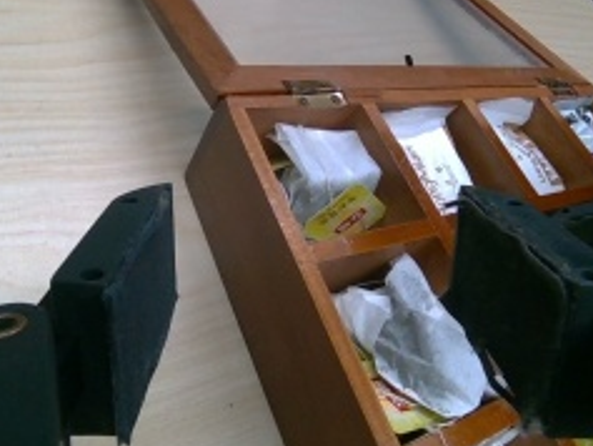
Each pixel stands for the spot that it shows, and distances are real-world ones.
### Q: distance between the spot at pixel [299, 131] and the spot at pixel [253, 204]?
about 4.3 centimetres

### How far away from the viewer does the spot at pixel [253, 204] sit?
about 18.4 centimetres

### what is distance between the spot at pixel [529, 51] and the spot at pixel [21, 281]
about 32.2 centimetres

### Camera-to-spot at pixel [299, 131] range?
about 21.1 centimetres

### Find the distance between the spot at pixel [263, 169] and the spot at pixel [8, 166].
about 9.7 centimetres

